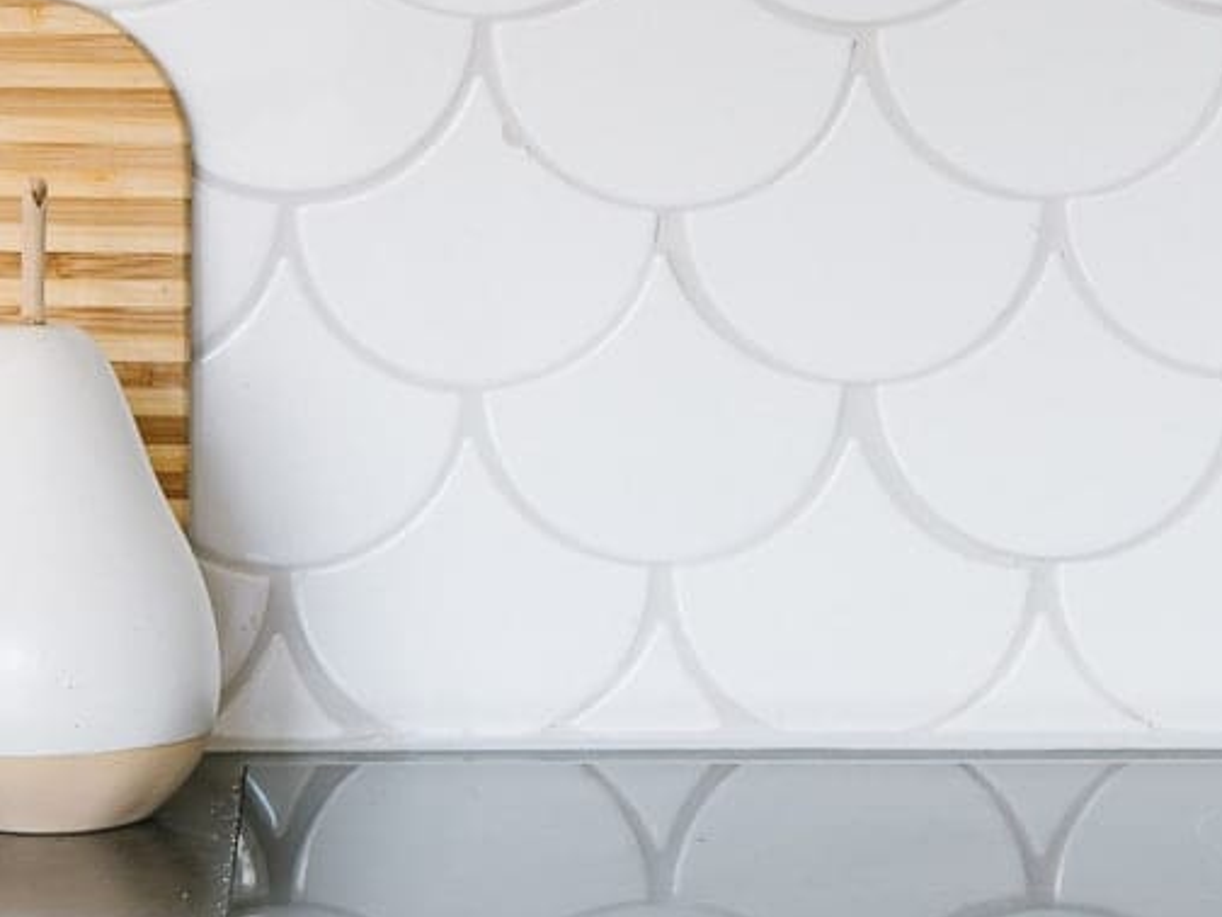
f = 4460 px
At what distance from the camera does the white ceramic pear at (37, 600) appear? 1.35 m
